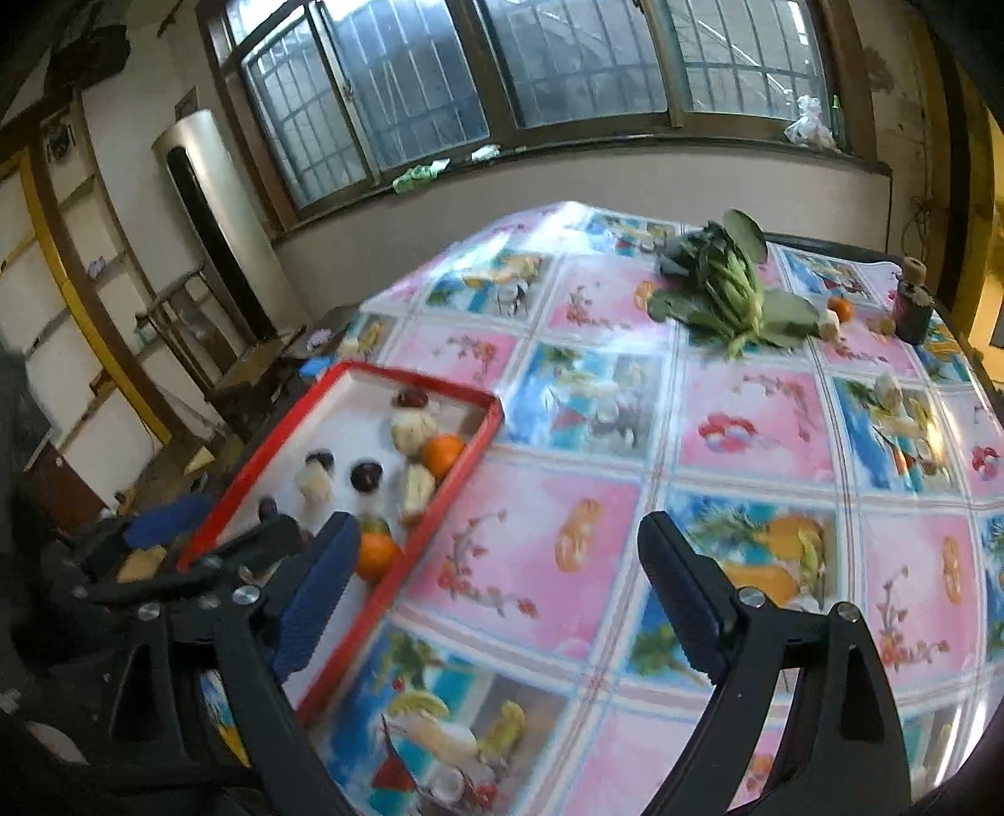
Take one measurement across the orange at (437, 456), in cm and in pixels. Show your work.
Real size: about 2.9 cm
Opposite edges: (429, 470), (452, 434)
Size in pixels = sqrt((452 - 429)^2 + (470 - 434)^2) = 43 px
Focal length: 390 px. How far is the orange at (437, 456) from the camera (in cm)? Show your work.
Distance = focal length * real size / size in pixels = 390 * 2.9 / 43 = 26.3 cm
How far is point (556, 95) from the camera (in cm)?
95.5
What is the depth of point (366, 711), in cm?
16.4
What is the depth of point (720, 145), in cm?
75.8
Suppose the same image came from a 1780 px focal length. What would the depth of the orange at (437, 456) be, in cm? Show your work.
Distance = focal length * real size / size in pixels = 1780 * 2.9 / 43 = 120.0 cm
